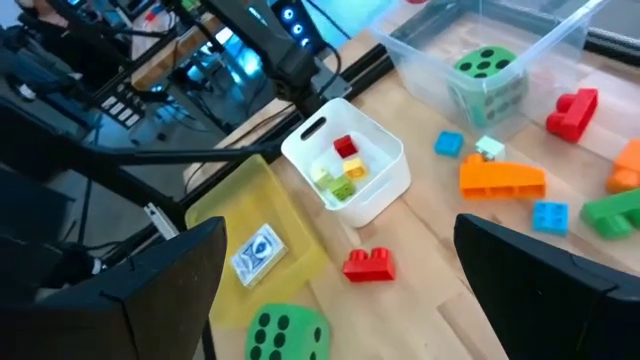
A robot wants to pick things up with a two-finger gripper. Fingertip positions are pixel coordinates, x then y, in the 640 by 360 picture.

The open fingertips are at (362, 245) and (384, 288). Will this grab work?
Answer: Yes

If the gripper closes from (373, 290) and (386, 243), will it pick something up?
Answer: Yes

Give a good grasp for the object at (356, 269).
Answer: [[370, 245], [372, 288]]

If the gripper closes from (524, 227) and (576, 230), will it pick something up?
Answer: Yes

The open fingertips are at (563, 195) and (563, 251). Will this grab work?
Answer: Yes

